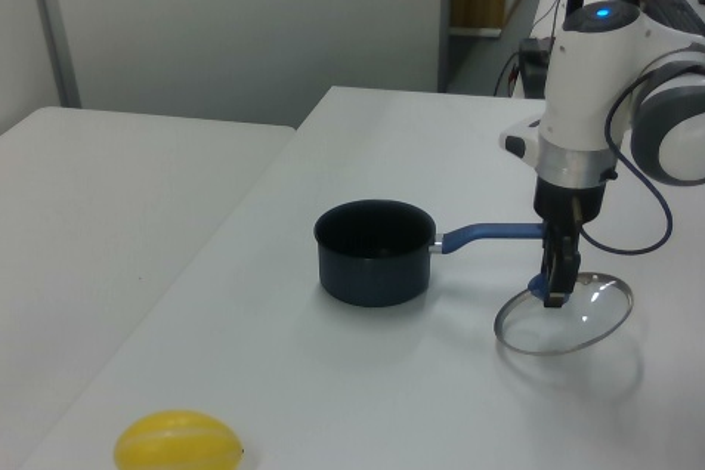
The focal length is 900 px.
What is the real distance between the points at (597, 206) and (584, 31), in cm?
21.1
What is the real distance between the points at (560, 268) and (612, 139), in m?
0.154
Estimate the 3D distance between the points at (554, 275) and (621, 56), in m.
0.257
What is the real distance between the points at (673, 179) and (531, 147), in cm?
17.7
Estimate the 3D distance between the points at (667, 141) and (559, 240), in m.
0.214
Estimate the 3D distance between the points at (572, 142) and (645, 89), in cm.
8.9
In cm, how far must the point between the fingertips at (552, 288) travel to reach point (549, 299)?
3.9
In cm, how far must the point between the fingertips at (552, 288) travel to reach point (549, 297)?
4.0
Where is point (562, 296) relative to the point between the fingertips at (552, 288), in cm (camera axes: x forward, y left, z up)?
-4.9, 0.2, -1.1
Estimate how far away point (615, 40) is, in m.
0.864
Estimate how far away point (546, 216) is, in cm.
102.3
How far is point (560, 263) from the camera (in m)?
1.015
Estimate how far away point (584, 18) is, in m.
0.885
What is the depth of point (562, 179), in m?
0.972
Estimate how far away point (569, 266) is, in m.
1.017
